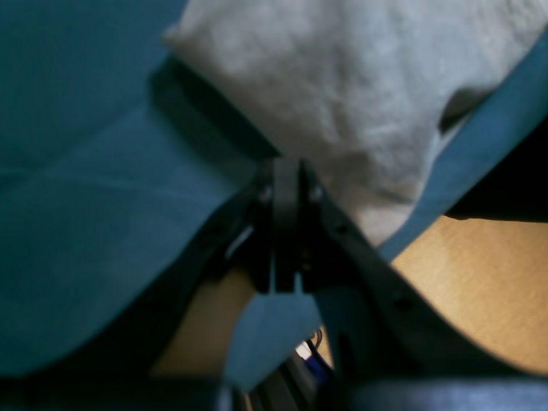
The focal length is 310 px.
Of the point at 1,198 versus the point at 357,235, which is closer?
the point at 357,235

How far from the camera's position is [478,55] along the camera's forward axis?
19.1 cm

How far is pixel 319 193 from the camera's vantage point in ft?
0.310

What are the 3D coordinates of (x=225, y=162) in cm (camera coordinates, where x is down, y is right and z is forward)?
(-2.3, -2.6, 17.0)

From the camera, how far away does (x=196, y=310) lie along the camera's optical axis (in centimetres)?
6.5

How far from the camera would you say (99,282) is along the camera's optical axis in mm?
159

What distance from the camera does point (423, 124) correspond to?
0.174m

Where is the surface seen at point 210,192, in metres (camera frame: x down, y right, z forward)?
(-0.007, -0.034, 0.168)

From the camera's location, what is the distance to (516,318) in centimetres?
117.3

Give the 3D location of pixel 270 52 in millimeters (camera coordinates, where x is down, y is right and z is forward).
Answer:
(-74, -2, 151)

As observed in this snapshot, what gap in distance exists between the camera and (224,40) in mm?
147

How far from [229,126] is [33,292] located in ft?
0.418

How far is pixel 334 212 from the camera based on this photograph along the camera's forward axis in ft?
0.290

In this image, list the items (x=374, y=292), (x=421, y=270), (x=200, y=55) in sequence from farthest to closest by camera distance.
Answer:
1. (x=421, y=270)
2. (x=200, y=55)
3. (x=374, y=292)

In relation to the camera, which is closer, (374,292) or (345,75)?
(374,292)

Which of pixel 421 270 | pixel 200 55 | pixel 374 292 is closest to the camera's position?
pixel 374 292

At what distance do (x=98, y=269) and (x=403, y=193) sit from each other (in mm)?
169

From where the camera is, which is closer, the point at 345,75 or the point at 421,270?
the point at 345,75

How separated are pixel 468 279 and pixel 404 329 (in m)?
1.296

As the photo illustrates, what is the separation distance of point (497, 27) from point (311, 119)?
0.485ft

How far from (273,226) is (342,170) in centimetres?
8.7

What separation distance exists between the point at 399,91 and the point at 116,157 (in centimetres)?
15.3

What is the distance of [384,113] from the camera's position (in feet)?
0.546
